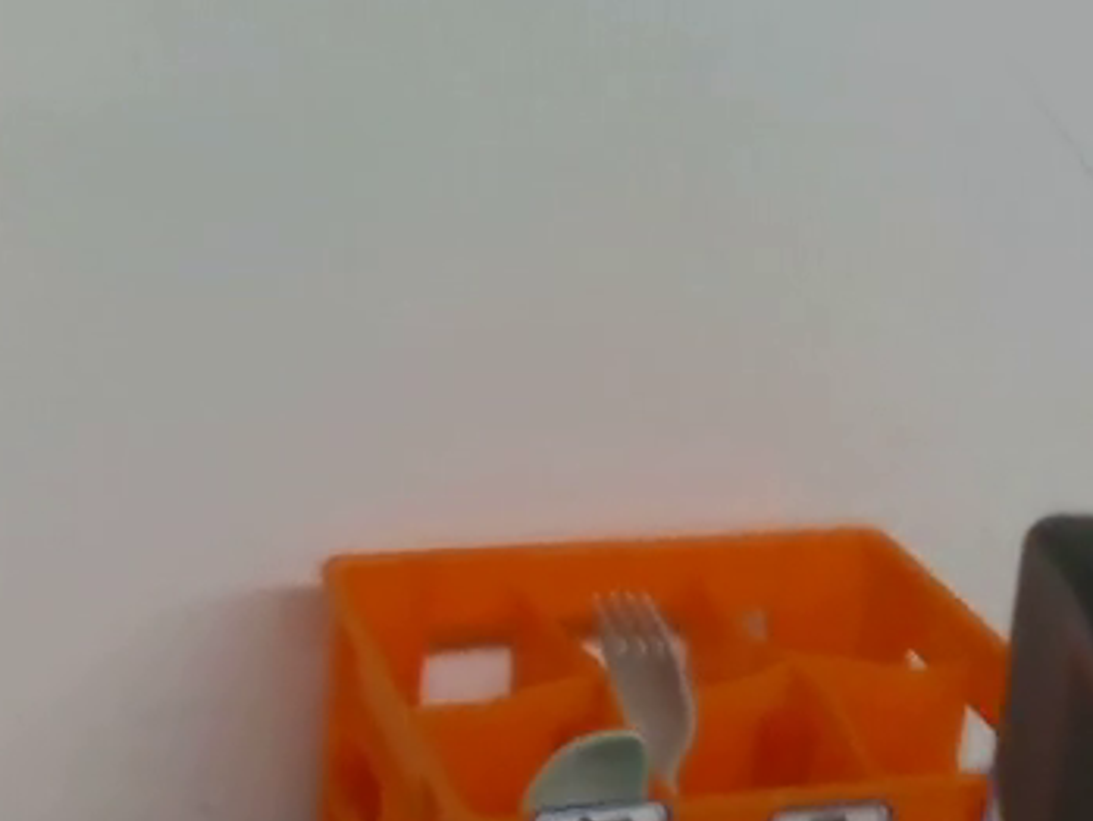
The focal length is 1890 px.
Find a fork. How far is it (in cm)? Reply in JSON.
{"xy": [640, 675], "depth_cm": 54.6}
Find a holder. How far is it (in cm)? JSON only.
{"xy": [461, 775], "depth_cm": 52.7}
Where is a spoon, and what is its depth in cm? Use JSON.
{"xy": [587, 775], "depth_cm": 50.0}
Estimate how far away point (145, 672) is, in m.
0.599
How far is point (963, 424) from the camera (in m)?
0.662
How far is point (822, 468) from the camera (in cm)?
65.0
